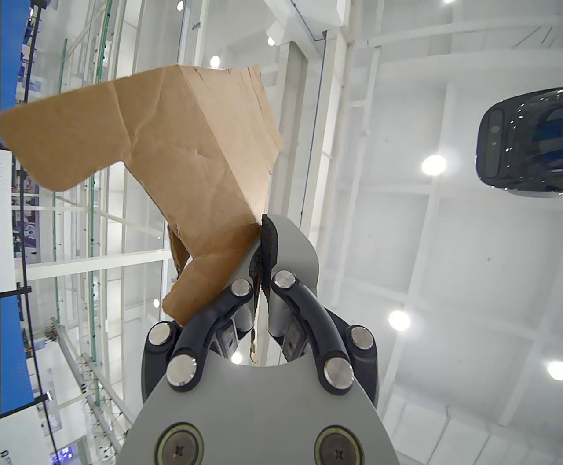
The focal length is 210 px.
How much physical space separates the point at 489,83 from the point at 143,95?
3.549 m

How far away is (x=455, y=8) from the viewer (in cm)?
215.9

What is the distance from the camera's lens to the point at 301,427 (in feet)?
0.155

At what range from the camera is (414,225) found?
2.750 meters

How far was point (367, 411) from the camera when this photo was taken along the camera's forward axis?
0.051 meters

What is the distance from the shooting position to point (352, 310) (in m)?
3.431

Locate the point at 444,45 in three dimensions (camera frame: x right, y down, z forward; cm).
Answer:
(210.9, -212.2, 230.5)

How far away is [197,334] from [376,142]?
3.310m

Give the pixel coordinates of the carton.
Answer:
[177, 145]

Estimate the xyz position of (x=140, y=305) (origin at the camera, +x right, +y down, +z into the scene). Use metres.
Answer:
(-2.951, 1.915, 4.801)

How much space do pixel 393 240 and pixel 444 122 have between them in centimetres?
158.5

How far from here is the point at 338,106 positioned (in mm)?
2928

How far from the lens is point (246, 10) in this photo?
10.429ft

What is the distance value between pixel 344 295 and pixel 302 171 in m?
2.129

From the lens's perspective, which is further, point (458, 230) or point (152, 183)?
point (458, 230)

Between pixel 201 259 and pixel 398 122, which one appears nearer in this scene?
pixel 201 259

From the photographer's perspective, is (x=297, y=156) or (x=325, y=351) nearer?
(x=325, y=351)

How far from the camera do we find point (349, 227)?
125.85 inches
